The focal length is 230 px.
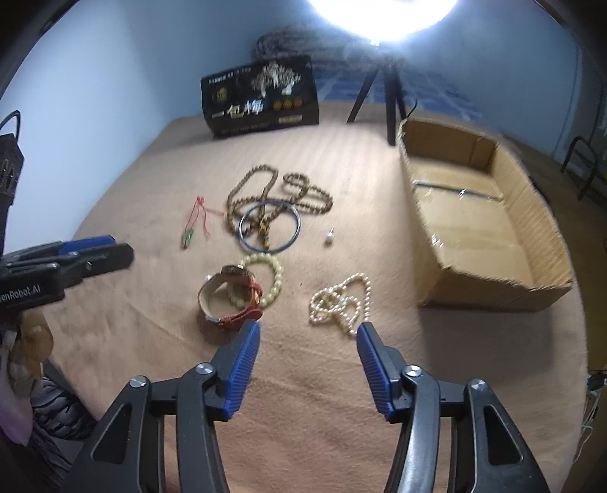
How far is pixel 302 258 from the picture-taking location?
23.0 centimetres

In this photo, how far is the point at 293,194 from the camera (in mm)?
287

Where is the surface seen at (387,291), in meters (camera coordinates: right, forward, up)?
(0.073, 0.199, -0.025)

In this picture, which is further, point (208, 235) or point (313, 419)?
point (208, 235)

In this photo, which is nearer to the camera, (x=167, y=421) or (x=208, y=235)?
(x=167, y=421)

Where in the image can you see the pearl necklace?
(342, 303)

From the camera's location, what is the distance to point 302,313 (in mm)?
198

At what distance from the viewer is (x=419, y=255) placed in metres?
0.175

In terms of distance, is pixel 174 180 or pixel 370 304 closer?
pixel 370 304

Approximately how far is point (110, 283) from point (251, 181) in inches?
10.33

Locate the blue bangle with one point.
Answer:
(270, 226)

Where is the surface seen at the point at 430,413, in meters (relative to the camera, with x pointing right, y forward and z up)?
(0.037, 0.051, -0.045)

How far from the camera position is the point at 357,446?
131mm

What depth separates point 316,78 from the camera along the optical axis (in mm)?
727

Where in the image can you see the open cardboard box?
(546, 235)

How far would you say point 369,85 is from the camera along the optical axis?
328mm

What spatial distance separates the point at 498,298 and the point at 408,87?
860 mm

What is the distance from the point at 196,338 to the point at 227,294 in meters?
0.053

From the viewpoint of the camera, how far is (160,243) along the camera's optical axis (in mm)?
275

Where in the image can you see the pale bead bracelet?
[271, 279]

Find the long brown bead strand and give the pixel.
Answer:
[295,200]

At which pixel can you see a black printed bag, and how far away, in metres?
(262, 97), 0.368 metres

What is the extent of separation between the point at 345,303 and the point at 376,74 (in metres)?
0.401
